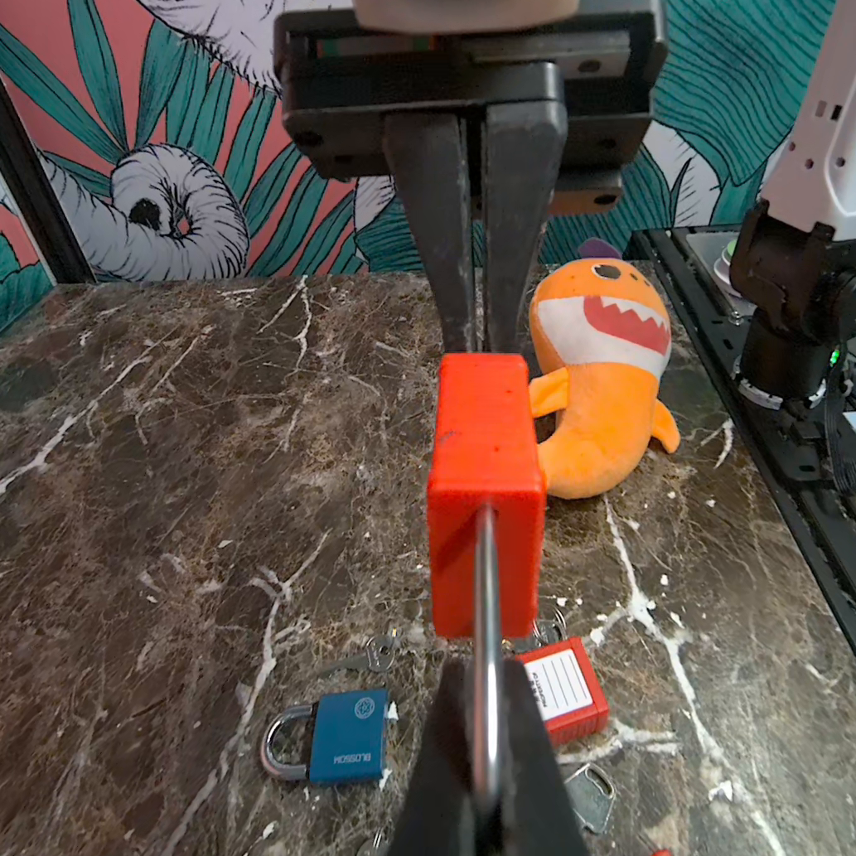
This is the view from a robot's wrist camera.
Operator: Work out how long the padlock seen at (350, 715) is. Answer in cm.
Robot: 6
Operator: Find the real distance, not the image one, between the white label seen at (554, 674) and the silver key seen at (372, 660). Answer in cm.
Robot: 10
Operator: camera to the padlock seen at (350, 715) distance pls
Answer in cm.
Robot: 28
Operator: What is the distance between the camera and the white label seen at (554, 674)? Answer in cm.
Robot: 29
